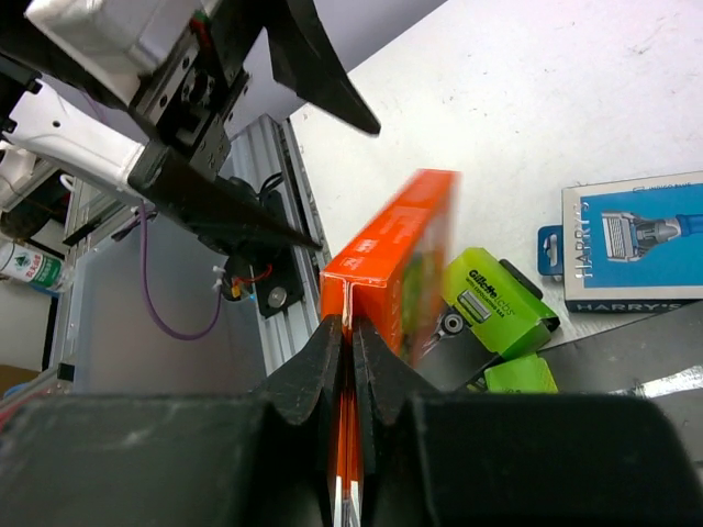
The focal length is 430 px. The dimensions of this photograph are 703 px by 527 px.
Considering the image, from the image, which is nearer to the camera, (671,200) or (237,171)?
(671,200)

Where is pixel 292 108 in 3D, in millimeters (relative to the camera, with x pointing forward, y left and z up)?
(780, 102, 278)

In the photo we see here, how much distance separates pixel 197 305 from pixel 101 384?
0.749 feet

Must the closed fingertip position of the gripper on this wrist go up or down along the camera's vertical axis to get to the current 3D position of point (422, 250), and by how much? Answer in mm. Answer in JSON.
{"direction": "up", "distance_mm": 24}

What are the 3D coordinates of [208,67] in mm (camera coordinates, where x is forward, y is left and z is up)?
(210, 69, 95)

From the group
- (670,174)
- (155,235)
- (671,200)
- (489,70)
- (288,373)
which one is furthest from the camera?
(155,235)

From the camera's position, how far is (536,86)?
507 mm

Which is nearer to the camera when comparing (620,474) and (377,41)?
(620,474)

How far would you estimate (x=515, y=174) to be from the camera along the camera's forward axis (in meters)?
0.476

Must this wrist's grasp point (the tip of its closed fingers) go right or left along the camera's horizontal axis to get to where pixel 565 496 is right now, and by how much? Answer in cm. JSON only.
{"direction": "right", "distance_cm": 1.7}

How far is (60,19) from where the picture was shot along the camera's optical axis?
13.8 centimetres

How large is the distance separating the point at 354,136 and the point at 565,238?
0.354 metres

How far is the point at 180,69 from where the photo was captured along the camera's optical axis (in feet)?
0.613

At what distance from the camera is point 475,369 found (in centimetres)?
36.1

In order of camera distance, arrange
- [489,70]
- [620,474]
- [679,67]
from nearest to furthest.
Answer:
[620,474], [679,67], [489,70]

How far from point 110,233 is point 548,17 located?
34.33 inches

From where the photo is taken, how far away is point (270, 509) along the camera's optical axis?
4.6 centimetres

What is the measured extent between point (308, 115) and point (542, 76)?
362mm

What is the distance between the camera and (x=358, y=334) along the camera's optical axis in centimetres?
11.9

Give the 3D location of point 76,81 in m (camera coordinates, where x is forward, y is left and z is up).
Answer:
(0.211, 0.135, 0.089)

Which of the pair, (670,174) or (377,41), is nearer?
(670,174)

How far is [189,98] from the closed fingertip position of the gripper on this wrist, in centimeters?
14.4

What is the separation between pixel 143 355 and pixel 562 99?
68.8 centimetres

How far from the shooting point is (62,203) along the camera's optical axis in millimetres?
1465

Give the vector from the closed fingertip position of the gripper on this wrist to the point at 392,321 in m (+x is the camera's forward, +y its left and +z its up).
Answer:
(0.006, -0.018, -0.002)

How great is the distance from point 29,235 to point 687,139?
190.1 cm

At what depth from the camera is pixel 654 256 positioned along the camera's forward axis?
343 mm
